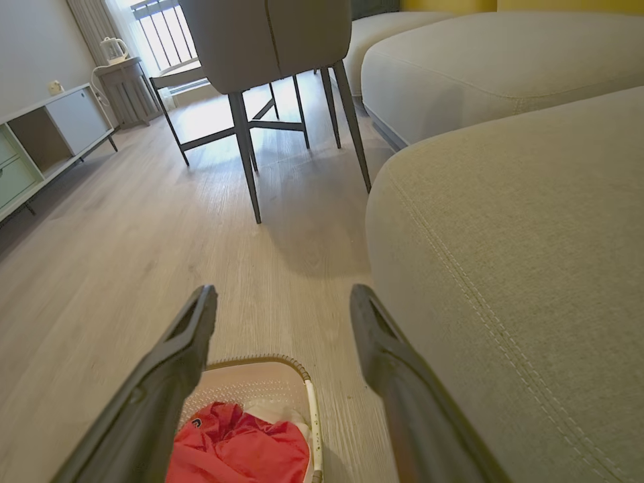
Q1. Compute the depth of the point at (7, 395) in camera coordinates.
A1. 28.2 inches.

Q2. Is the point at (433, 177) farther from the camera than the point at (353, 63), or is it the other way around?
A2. The point at (353, 63).

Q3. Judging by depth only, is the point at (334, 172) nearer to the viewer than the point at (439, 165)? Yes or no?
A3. No.

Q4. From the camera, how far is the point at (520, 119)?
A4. 17.9 inches.

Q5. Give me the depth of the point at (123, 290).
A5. 37.8 inches.

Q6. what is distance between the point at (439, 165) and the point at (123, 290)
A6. 37.8 inches.

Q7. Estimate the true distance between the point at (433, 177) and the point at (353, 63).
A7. 56.8 inches.

